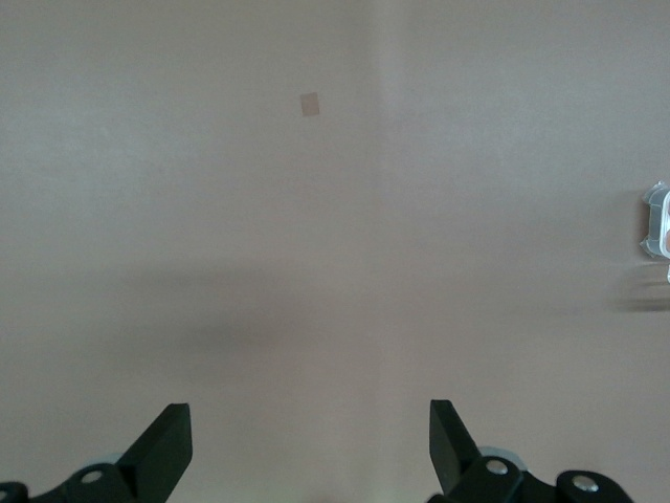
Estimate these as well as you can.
Question: From this vantage point, how far off is point (249, 154)?
Answer: Looks like 0.566 m.

Question: camera to point (414, 374) distance pls
Answer: Close to 0.616 m.

Question: dist point (202, 38) to point (225, 233)?
Answer: About 0.264 m apart.

Question: Which of these is closer to the viewer: point (163, 388) or point (202, 38)?
Answer: Point (202, 38), it seems.

Question: How far off is point (225, 233) from whoever took this picture?
Answer: 0.587 m from the camera.

Question: What's the distance to point (57, 341) from the camera position?
Answer: Its depth is about 0.624 m.

